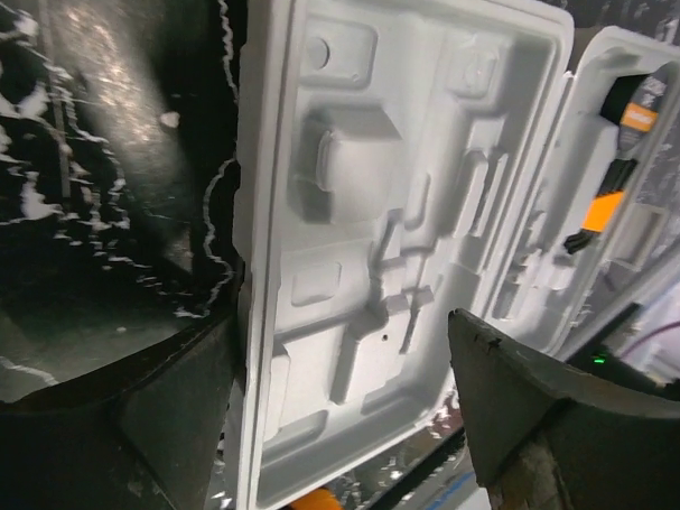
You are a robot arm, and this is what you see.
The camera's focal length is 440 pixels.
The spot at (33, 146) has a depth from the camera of 97 mm.
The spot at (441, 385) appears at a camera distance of 221 mm.
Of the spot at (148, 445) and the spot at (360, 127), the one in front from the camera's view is the spot at (148, 445).
